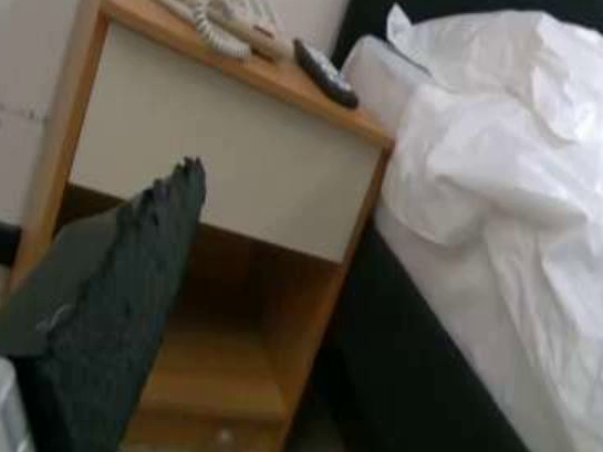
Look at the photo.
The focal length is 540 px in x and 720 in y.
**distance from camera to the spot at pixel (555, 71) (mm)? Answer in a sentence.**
The distance between the lens and the spot at pixel (555, 71) is 683 mm.

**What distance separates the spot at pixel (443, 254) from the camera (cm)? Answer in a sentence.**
In camera coordinates, the spot at pixel (443, 254) has a depth of 63.7 cm.

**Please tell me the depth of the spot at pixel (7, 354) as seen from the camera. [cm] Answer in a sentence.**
The camera sees the spot at pixel (7, 354) at a depth of 7.6 cm.

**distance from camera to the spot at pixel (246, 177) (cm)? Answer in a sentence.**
In this image, the depth of the spot at pixel (246, 177) is roughly 70.8 cm.

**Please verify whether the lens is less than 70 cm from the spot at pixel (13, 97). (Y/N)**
N

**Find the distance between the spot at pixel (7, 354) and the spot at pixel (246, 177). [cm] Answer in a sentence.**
The straight-line distance between the spot at pixel (7, 354) and the spot at pixel (246, 177) is 63.6 cm.

